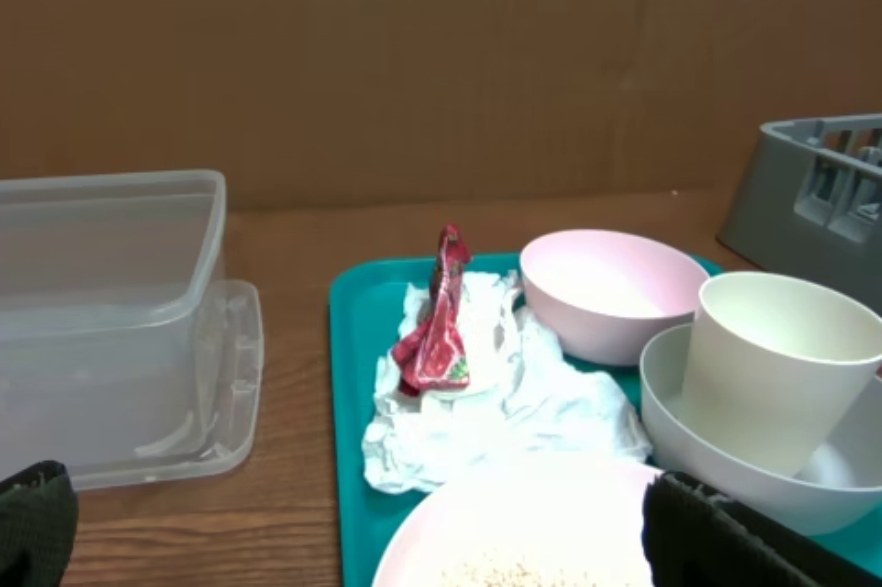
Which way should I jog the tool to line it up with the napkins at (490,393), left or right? right
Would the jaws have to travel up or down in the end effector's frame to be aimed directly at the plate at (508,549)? down
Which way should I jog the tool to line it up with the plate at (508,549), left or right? right
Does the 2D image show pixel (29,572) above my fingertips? no
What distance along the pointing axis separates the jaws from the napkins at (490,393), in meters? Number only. 0.201
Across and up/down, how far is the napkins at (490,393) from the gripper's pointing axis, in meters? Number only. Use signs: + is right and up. 0.071, -0.128
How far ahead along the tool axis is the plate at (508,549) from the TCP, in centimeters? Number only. 11.5
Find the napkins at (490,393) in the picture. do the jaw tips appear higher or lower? lower
